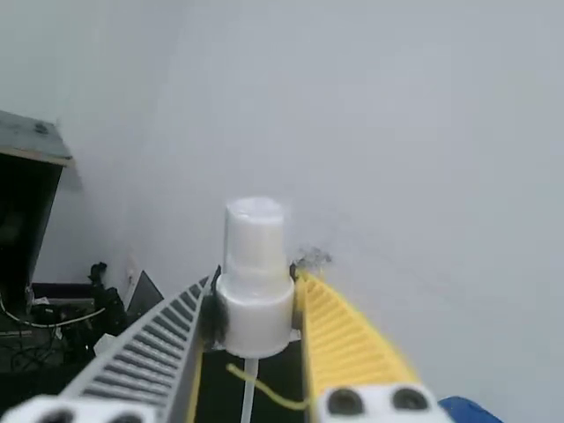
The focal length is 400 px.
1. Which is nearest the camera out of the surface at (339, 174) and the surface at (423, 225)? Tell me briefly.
The surface at (423, 225), I think.
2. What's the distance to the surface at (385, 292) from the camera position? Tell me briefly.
Roughly 44.2 cm from the viewpoint.
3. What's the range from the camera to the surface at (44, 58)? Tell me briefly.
About 94.4 cm.
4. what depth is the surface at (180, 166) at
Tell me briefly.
The depth is 75.8 cm.
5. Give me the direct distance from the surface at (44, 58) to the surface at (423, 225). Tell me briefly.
I'd say 96.0 cm.
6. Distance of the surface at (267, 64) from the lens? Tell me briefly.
60.5 cm or so.
